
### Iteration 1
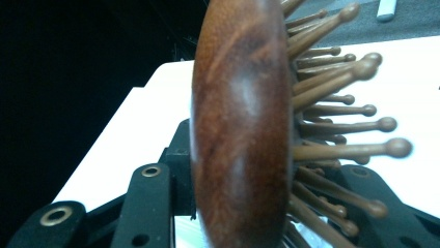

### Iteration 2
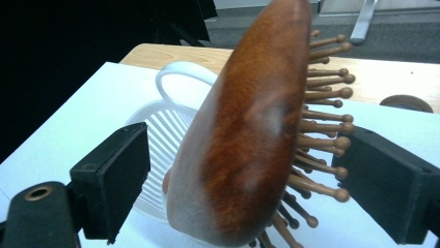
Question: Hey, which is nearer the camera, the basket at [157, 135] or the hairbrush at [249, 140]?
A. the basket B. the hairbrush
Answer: B. the hairbrush

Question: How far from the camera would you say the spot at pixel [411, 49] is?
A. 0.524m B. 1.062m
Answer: B. 1.062m

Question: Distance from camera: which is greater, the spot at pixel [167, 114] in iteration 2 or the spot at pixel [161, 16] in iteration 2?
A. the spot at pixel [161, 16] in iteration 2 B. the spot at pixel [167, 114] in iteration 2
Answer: A. the spot at pixel [161, 16] in iteration 2

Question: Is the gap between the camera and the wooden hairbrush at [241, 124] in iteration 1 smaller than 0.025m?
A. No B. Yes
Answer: A. No

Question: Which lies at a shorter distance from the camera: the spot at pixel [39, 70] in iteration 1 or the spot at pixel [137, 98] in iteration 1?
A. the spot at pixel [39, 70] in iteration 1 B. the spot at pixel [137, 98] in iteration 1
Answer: B. the spot at pixel [137, 98] in iteration 1

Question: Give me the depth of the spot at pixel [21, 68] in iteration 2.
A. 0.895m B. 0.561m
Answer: A. 0.895m

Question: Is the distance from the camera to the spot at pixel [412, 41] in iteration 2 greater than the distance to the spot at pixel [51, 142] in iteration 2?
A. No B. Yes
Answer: B. Yes

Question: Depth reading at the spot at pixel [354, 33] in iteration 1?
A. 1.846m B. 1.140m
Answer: B. 1.140m

